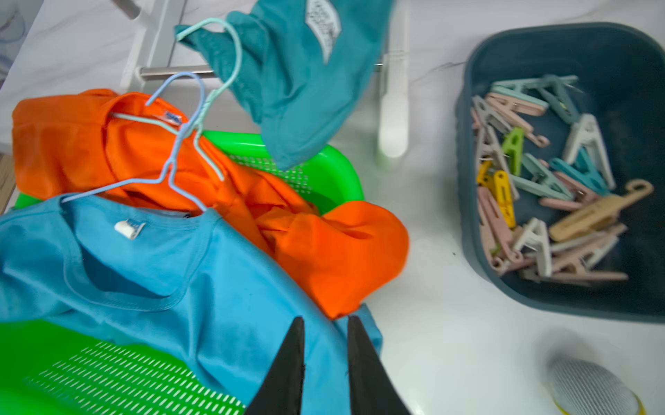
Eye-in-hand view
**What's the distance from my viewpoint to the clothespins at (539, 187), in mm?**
approx. 241 mm

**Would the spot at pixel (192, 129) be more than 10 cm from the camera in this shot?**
yes

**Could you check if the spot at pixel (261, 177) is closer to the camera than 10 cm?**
no

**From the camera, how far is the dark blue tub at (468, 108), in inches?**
approx. 8.8 in

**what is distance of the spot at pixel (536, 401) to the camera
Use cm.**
approx. 22.1 cm

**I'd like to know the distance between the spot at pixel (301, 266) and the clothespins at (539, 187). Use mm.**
approx. 256 mm

